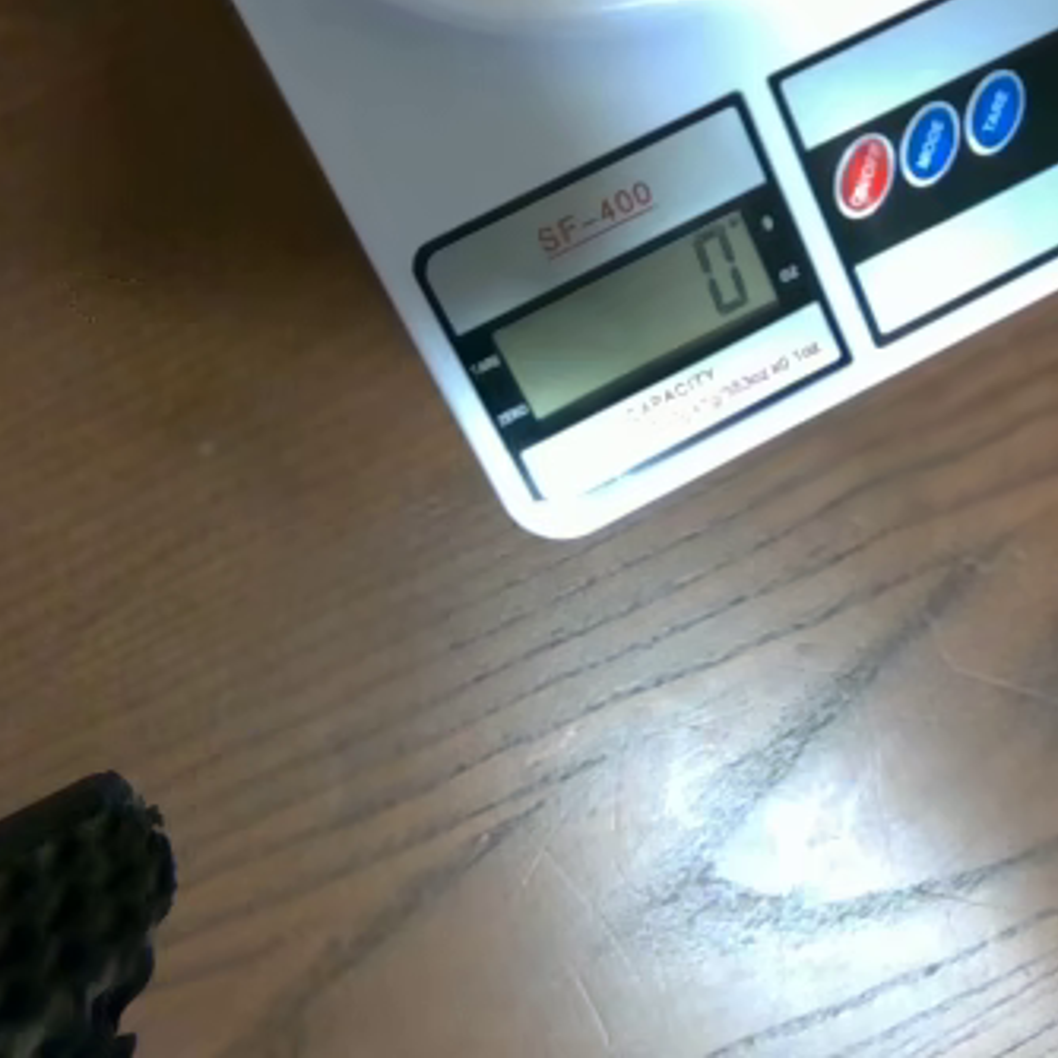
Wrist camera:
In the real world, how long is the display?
The true length of the display, not its pixel size, is 52 mm.
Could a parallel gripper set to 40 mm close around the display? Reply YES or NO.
YES.
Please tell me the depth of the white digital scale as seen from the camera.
From the viewpoint of this photo, the white digital scale is 189 mm away.
